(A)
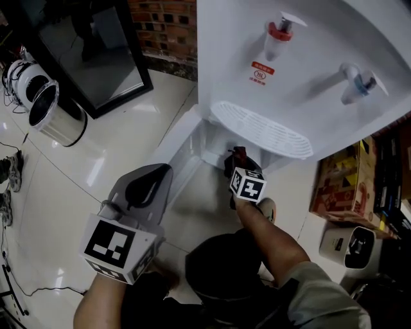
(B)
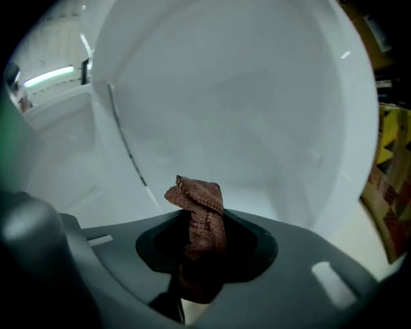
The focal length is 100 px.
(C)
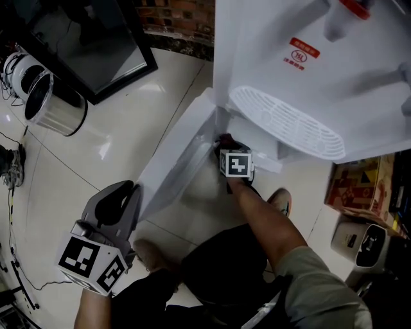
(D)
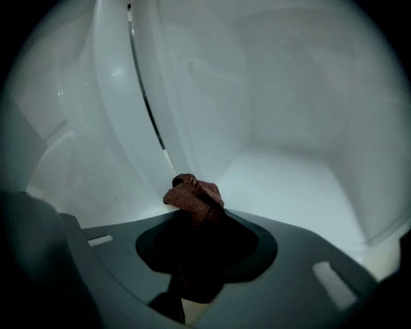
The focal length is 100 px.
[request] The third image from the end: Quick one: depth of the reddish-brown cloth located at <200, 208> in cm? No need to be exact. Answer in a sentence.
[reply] Seen from the camera, the reddish-brown cloth located at <200, 208> lies at a depth of 9 cm.
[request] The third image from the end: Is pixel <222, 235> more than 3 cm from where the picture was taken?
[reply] yes
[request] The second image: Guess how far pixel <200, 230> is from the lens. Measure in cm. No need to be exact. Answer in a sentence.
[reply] Pixel <200, 230> lies at roughly 8 cm from the camera.
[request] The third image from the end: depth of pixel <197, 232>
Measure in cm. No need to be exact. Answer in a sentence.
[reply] The camera's distance to pixel <197, 232> comes out to 8 cm.
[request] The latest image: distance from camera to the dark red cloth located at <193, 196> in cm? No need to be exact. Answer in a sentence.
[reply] From where the picture was taken, the dark red cloth located at <193, 196> is about 9 cm away.
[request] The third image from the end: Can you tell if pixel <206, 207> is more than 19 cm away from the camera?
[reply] no
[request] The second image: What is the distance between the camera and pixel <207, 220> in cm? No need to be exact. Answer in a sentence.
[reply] From where the picture was taken, pixel <207, 220> is about 8 cm away.
